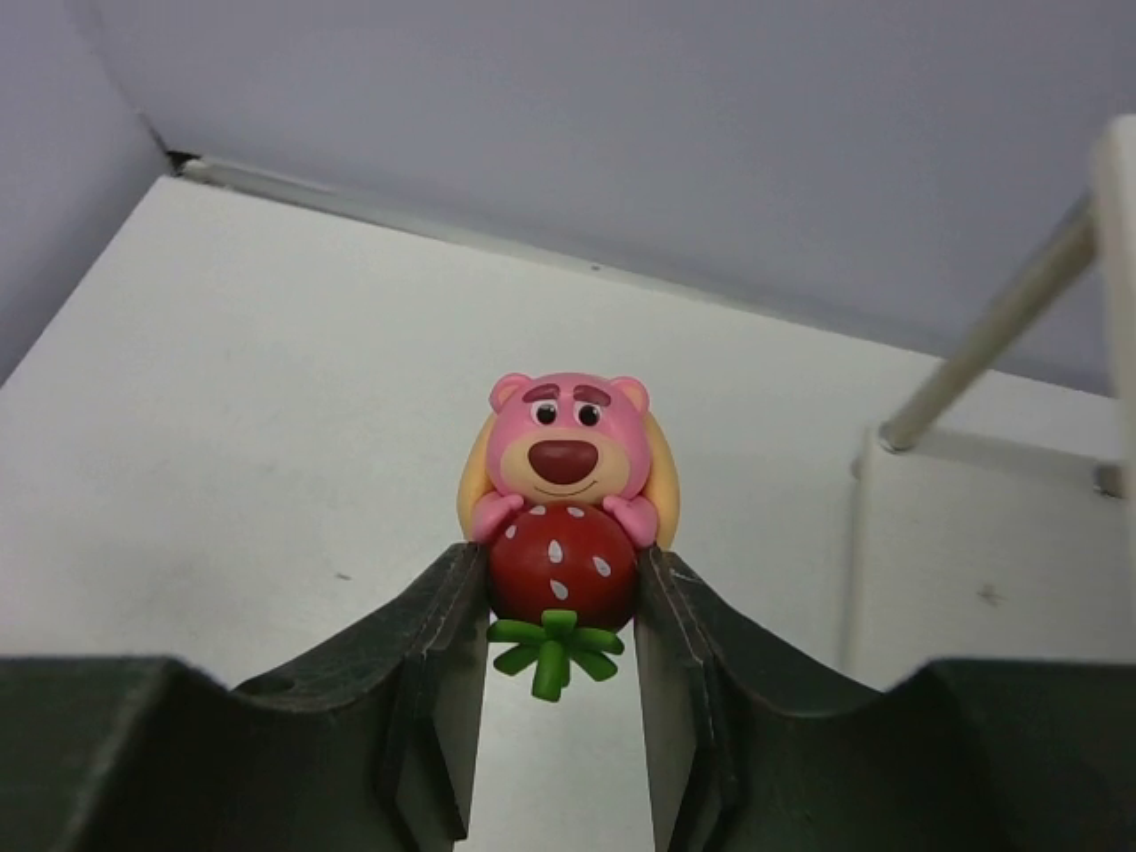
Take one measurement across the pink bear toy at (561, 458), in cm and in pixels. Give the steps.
Actual span ≈ 4.8 cm
Edges: (470, 456), (671, 462)
Span in the image = √((671 − 470)² + (462 − 456)²) = 201 px
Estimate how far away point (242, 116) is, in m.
0.72
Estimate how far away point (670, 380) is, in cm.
64.7
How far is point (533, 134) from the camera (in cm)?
61.1
